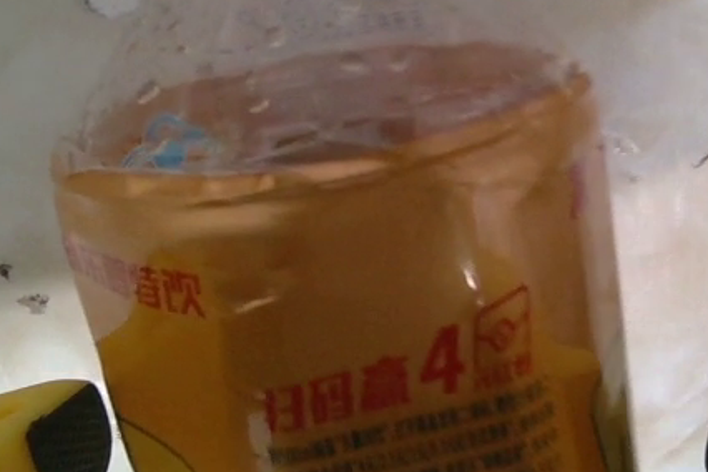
Centering the tool tip on the bottle seen at (364, 324) calls for a sideways translation of 0.4 centimeters to the left.
In the gripper frame, the vertical correction needed to align with the bottle seen at (364, 324) is 3.6 centimeters up.
The camera is separated from the bottle seen at (364, 324) by 5.7 centimeters.
